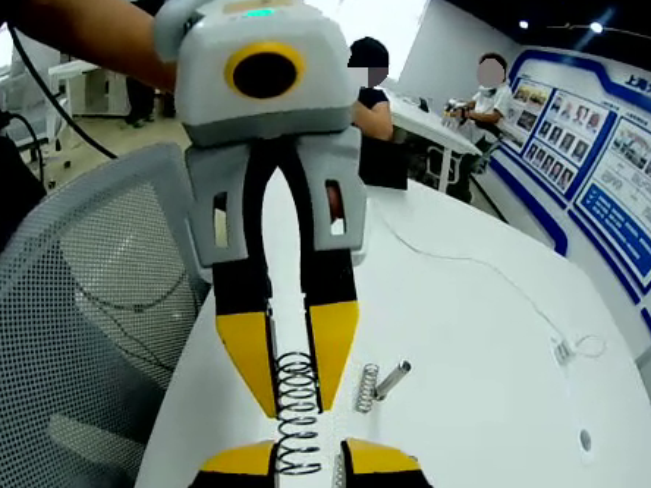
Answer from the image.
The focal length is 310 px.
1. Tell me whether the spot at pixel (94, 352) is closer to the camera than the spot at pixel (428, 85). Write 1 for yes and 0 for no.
1
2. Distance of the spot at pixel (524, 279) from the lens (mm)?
Around 606 millimetres.
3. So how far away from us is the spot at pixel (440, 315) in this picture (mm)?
That's 409 millimetres.
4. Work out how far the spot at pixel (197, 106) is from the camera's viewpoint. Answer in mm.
About 108 millimetres.
